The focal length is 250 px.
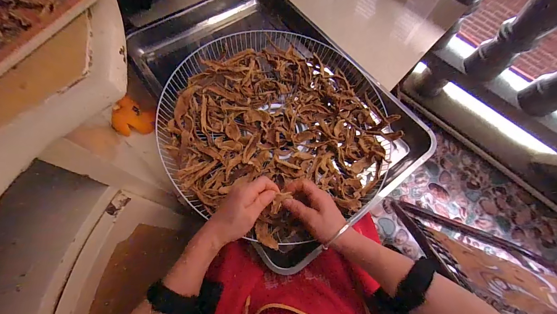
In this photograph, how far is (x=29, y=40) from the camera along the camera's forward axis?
201 mm

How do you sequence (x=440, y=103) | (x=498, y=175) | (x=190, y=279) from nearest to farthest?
(x=190, y=279)
(x=498, y=175)
(x=440, y=103)

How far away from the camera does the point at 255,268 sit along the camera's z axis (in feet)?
1.368

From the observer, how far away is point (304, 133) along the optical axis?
0.491 meters

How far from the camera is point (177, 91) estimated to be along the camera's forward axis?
46.0 centimetres

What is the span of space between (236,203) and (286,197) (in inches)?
3.40

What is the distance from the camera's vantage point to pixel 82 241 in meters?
0.303

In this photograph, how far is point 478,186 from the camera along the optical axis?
3.101ft

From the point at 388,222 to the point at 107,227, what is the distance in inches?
33.33

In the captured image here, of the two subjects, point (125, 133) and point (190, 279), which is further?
point (125, 133)

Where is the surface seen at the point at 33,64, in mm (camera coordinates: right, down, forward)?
(-207, -78, 207)

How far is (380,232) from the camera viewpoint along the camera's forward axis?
86.4 cm

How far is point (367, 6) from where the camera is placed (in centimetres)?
95.0

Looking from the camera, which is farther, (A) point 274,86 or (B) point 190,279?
(A) point 274,86

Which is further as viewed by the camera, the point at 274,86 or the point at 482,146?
the point at 482,146

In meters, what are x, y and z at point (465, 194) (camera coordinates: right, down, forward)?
(0.704, 0.140, 0.925)

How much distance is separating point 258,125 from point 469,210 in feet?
2.930

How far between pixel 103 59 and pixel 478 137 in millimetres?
1295

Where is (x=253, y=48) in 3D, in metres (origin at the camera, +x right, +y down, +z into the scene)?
(-0.055, -0.236, 0.535)

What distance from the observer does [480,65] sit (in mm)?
813

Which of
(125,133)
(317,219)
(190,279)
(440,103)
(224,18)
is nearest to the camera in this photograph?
(190,279)

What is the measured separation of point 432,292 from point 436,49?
3.016 ft

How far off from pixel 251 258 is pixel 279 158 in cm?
18.3
